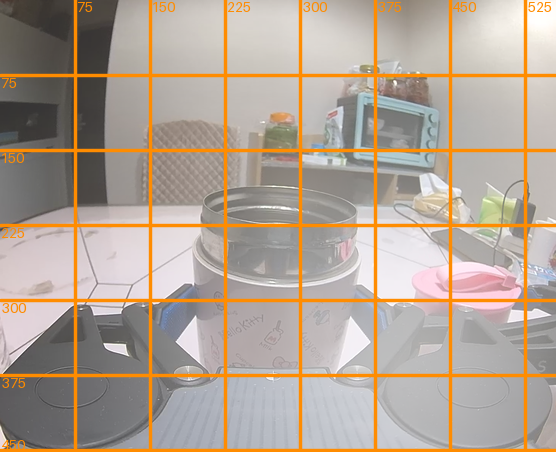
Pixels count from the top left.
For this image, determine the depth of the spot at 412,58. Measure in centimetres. roughly 124.6 cm
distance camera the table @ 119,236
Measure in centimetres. roughly 39.8 cm
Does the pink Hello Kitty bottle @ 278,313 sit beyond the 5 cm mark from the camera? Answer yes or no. yes
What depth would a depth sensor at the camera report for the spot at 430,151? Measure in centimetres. roughly 116.0 cm
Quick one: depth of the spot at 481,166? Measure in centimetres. roughly 93.6 cm
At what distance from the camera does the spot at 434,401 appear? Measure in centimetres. roughly 4.7 cm
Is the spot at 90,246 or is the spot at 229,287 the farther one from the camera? the spot at 90,246
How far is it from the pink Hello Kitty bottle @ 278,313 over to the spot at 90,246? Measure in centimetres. roughly 36.8 cm
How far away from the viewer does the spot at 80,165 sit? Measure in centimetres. roughly 243.0 cm
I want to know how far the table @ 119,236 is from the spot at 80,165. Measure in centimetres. roughly 280.0 cm
